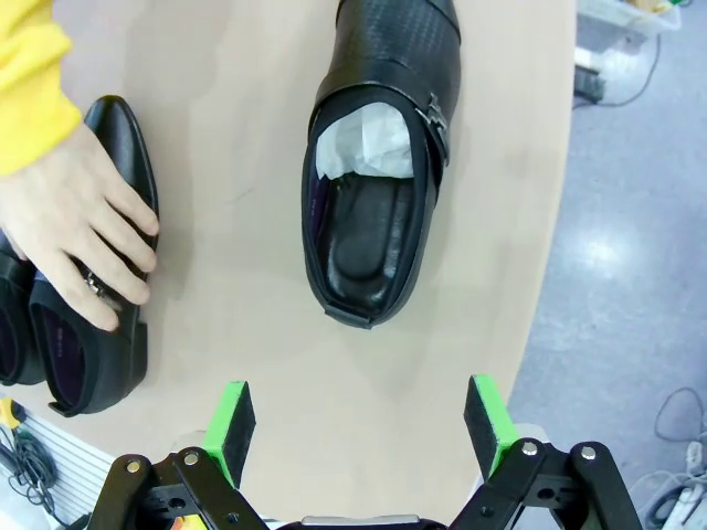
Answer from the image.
At what distance from the camera does pixel (x=641, y=456) appear? In m, please. Answer in JSON.
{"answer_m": 1.175}
At what distance from the camera does pixel (x=456, y=268) appear? In m, please. Answer in JSON.
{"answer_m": 0.284}
At what distance from the camera does pixel (x=372, y=178) appear? In m, please. Answer in JSON.
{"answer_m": 0.255}
At what distance from the camera does pixel (x=356, y=188) appear? In m, please. Answer in JSON.
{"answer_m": 0.256}
At what distance from the camera does pixel (x=615, y=430) appear? In m, please. Answer in JSON.
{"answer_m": 1.172}
At what distance from the camera does pixel (x=253, y=290) appear? In m, please. Answer in JSON.
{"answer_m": 0.314}
Please estimate how far pixel (x=372, y=178) lies from pixel (x=615, y=430). In m, please. Answer in JSON.
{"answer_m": 1.464}
how far away is pixel (x=11, y=315) from the camera in this shot
In m, please. Answer in JSON.
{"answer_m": 0.264}
